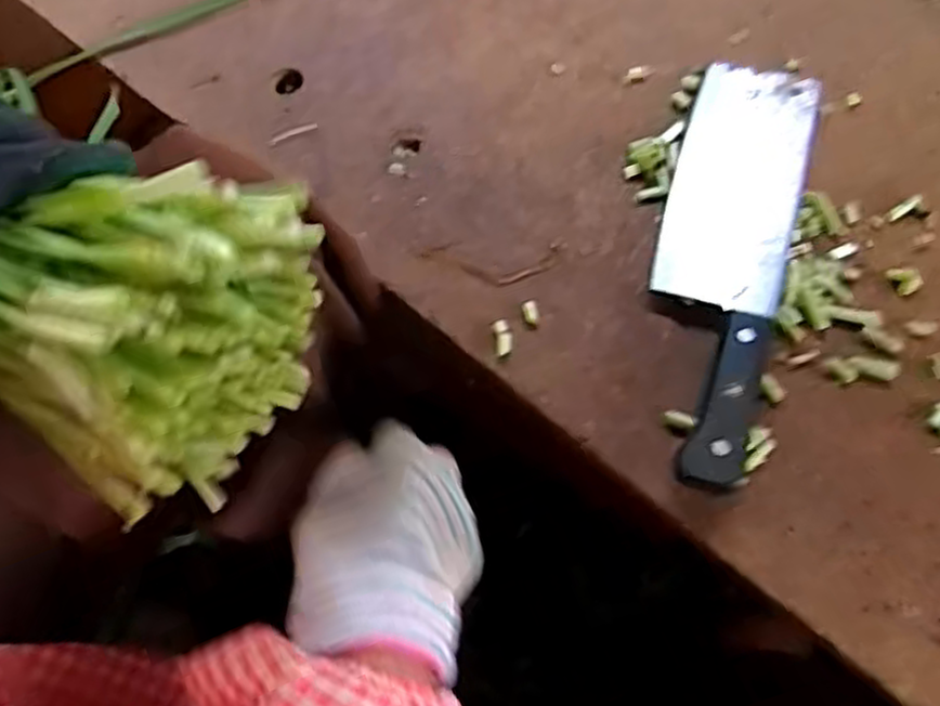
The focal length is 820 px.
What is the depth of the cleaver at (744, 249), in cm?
45.5
